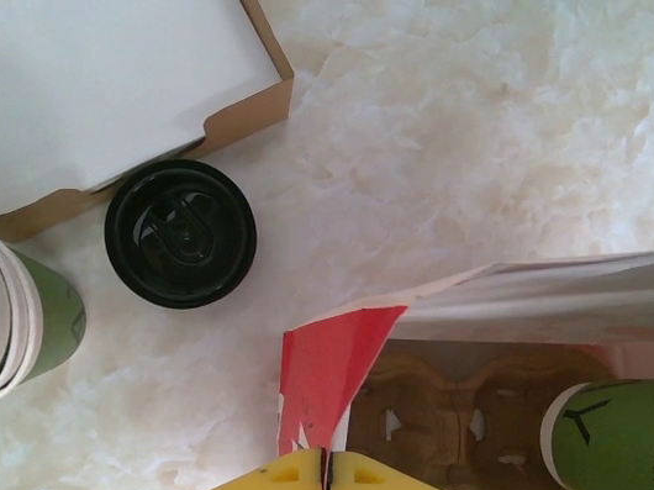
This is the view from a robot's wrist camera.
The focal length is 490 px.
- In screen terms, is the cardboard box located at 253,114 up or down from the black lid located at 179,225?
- up
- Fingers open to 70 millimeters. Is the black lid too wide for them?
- yep
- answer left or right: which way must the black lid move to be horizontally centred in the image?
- right
